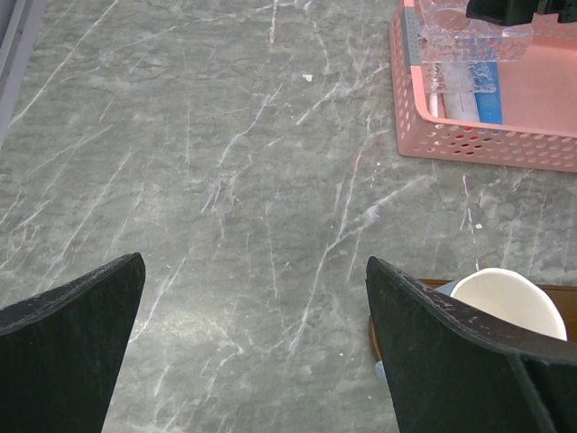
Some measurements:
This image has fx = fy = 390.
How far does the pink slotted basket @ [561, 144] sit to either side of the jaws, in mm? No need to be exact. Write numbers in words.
three hundred four millimetres right
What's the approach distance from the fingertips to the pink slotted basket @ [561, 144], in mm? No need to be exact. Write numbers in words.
two hundred thirty-one millimetres
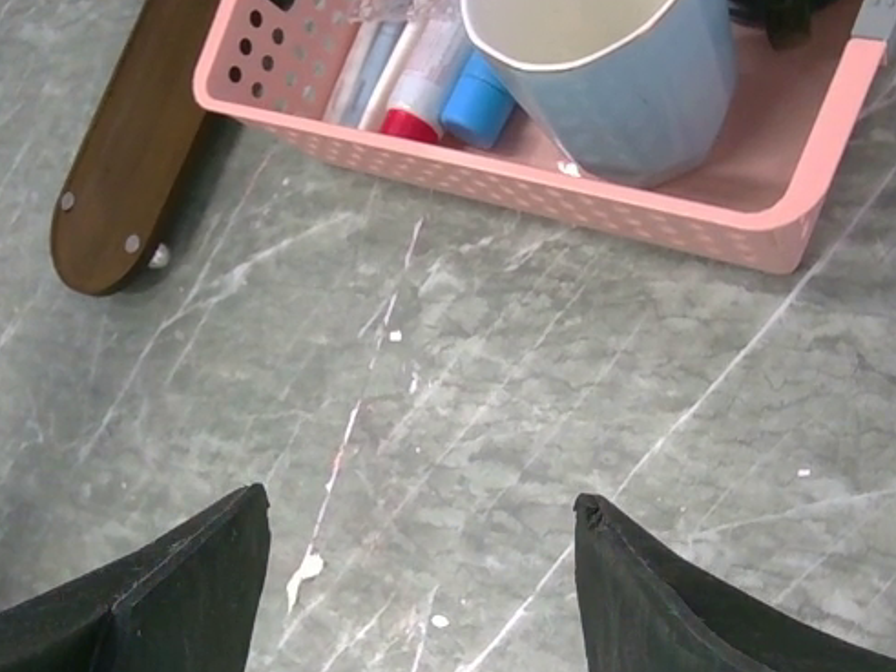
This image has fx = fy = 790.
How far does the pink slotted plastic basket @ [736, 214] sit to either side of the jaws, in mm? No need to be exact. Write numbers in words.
ninety-seven millimetres right
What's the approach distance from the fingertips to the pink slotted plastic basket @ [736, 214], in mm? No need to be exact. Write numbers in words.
one hundred twenty-six millimetres
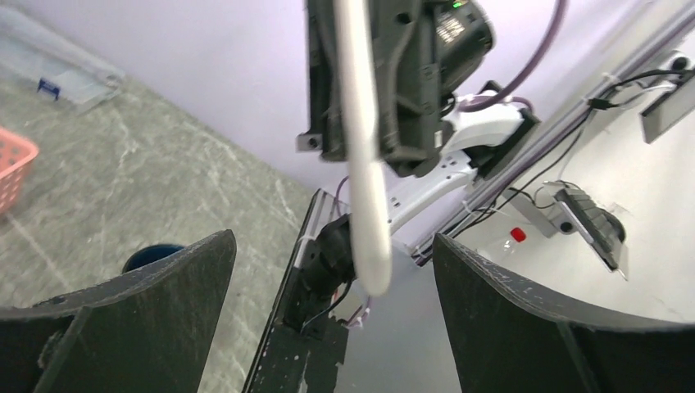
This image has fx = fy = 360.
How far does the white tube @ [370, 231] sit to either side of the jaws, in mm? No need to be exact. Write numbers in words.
fifteen millimetres right
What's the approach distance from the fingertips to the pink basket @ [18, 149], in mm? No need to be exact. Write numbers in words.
one hundred ninety-two millimetres
